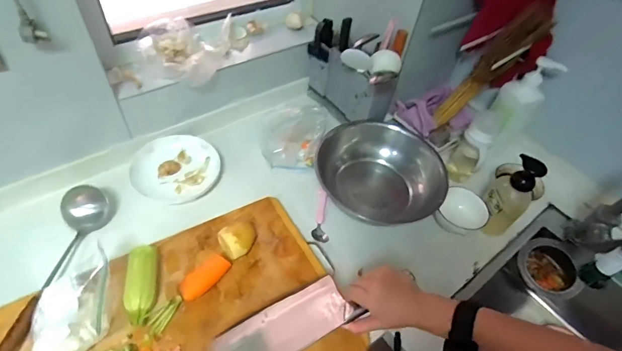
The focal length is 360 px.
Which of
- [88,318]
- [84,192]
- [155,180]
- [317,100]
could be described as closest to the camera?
[88,318]

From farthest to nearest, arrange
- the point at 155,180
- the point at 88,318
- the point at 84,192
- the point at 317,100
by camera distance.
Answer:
the point at 317,100 > the point at 155,180 > the point at 84,192 > the point at 88,318

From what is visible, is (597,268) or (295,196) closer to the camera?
(597,268)

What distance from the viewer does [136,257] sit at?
0.63 m

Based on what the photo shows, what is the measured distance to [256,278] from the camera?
670 millimetres

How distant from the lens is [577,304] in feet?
2.70

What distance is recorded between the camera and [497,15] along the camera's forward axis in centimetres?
75.5

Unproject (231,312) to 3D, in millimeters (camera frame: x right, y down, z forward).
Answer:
(-140, 241, 629)

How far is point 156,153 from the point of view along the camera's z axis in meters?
0.81

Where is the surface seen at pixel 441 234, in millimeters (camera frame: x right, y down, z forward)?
(286, 130, 786)

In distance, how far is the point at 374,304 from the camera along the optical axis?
504mm

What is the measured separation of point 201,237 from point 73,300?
0.23 metres

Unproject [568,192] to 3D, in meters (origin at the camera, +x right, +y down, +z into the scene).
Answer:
(0.631, 0.042, 0.873)

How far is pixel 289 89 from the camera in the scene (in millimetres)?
1068

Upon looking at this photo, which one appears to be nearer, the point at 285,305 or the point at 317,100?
the point at 285,305

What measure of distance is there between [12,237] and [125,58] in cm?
44.3

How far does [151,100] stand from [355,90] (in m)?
0.59

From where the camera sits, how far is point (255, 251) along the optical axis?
0.71 m

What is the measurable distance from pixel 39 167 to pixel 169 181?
33.0 cm

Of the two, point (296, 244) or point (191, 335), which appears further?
point (296, 244)

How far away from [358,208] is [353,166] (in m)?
0.11

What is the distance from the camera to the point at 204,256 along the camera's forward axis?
0.69 metres

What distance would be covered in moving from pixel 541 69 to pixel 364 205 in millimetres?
467
